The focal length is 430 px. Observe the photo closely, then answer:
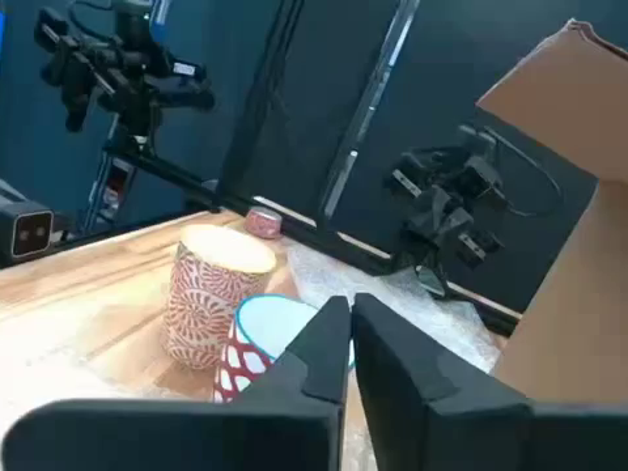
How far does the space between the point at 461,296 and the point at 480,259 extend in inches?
8.04

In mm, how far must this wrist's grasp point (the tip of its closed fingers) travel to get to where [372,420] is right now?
30

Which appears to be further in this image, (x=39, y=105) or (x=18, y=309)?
(x=39, y=105)

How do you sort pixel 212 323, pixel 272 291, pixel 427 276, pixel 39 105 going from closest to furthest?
pixel 212 323, pixel 272 291, pixel 427 276, pixel 39 105

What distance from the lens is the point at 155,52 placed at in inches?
31.56

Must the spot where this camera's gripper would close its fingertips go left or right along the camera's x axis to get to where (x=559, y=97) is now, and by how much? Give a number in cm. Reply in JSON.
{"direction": "right", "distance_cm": 11.3}

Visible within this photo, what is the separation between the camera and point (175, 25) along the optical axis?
1576 millimetres

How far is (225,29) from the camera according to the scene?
1.508 metres

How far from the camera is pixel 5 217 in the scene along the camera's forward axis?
380 mm

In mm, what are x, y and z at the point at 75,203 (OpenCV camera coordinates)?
(-1130, -151, 1978)

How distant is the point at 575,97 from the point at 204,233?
270mm

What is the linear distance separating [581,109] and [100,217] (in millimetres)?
2058

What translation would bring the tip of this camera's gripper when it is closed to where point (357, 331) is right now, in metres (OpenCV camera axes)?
(0.001, 0.001, -0.018)

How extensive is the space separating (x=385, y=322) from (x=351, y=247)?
2.271 ft

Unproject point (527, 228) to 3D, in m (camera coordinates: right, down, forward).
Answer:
(0.387, -0.013, 0.771)

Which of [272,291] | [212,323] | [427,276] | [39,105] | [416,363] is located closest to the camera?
[416,363]

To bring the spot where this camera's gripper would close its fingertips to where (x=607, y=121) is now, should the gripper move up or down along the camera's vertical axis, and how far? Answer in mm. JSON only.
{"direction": "up", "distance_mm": 74}

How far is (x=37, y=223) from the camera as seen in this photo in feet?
1.331

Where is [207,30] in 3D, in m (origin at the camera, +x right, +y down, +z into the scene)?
(-0.389, -0.746, 1.535)

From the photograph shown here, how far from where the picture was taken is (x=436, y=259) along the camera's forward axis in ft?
2.505

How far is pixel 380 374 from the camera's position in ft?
0.259

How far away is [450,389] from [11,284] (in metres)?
0.422

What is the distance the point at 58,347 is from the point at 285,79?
57.8cm

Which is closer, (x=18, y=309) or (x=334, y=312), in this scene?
(x=334, y=312)

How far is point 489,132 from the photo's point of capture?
0.635 metres

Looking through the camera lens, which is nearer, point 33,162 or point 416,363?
point 416,363

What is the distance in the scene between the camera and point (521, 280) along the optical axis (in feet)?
2.599
